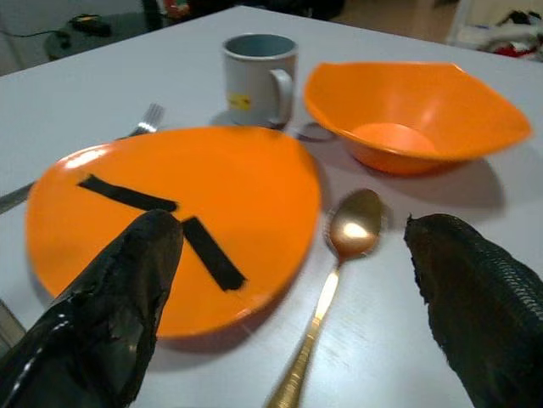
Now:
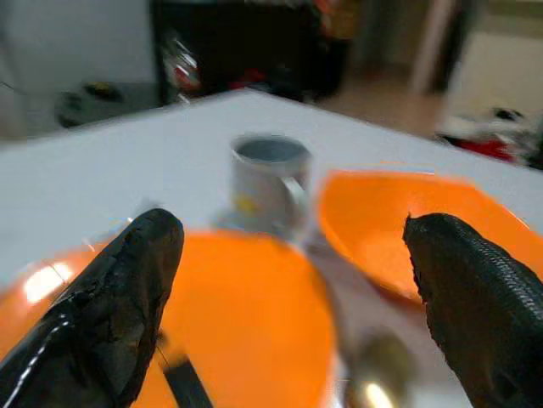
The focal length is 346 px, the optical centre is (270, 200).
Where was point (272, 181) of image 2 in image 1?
[261, 69]
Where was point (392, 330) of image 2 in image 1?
[374, 192]
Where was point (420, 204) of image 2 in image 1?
[406, 87]
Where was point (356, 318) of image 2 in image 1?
[342, 186]
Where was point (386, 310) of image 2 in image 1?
[369, 179]
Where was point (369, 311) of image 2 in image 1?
[354, 180]
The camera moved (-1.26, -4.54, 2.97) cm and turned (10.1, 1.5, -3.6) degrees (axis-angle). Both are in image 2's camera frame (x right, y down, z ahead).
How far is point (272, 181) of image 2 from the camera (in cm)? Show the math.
Match in image 1: (261, 69)
Lens distortion: small
Without the rotation = (261, 69) rotated by (-10.1, -1.5, 3.6) degrees = (259, 134)
Shift in y = 134 - 181 = -47 px
Pixels from centre = 134 - 200 = -66 px
Depth = (focal length * move down - pixels from centre * move ahead) / shift = (346 * (-4.54) - (-66) * 2.97) / (-47) = (-1570.84 - (-196.02)) / (-47) = -1374.82 / (-47) = 29.3 cm
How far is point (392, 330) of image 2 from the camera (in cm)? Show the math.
Match in image 1: (374, 192)
Lens distortion: small
Without the rotation = (374, 192) rotated by (-10.1, -1.5, 3.6) degrees = (364, 260)
Shift in y = 260 - 330 = -70 px
Pixels from centre = 260 - 200 = 60 px
Depth = (focal length * move down - pixels from centre * move ahead) / shift = (346 * (-4.54) - 60 * 2.97) / (-70) = (-1570.84 - 178.2) / (-70) = -1749.04 / (-70) = 25.0 cm
